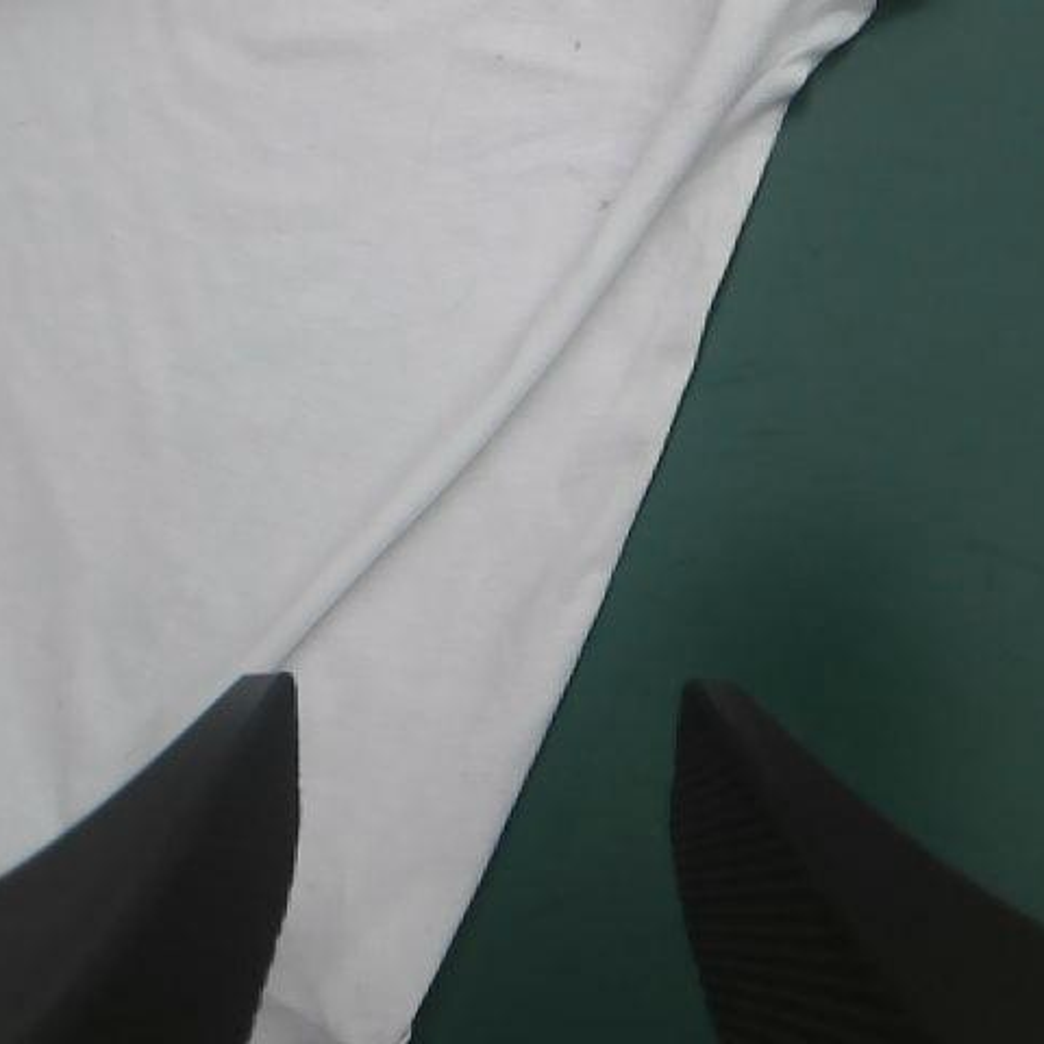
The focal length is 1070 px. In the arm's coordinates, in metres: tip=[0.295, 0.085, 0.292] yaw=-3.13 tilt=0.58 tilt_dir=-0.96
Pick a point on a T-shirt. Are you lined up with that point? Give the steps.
T-shirt: at (231, 338)
Spot straight below the gripper: (717, 657)
Offset right in the picture ≈ -0.164 m
Offset up in the picture ≈ 0.104 m
Picture right, in the arm's axes = (cos(yaw), sin(yaw)) = (cos(-3.13), sin(-3.13)) = (-1.000, -0.012)
Picture up, in the arm's axes = (-sin(yaw), cos(yaw)) = (0.012, -1.000)
Move = offset right · picture right + offset up · picture up = -0.164 · (-1.000, -0.012) + 0.104 · (0.012, -1.000) = (0.165, -0.102) m
Goal = tip + move = (0.295, 0.085) + (0.165, -0.102) = (0.460, -0.017) m
Distance to move = √(0.165² + (-0.102)²) = 0.194 m
Lined up (within 0.02 m)? 0.194 ≥ 0.02, so no
